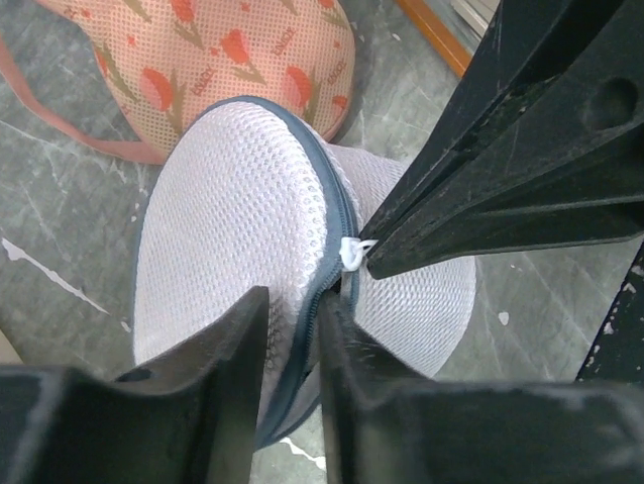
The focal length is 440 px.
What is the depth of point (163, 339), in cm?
20.1
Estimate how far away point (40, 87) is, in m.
0.359
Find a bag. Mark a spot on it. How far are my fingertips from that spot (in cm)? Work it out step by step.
Where the fingertips would meet: at (292, 296), depth ≈ 14.9 cm
Bag: at (265, 199), depth ≈ 15.8 cm
Forward = object depth − fingertip depth = 15.8 − 14.9 = 0.9 cm
Right of the fingertips ≈ -1.0 cm
Down from the fingertips ≈ -3.4 cm
Straight-line distance = √(forward² + right² + down²) = √(0.9² + (-1.0)² + (-3.4)²) = 3.7 cm
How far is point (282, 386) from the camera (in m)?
0.136
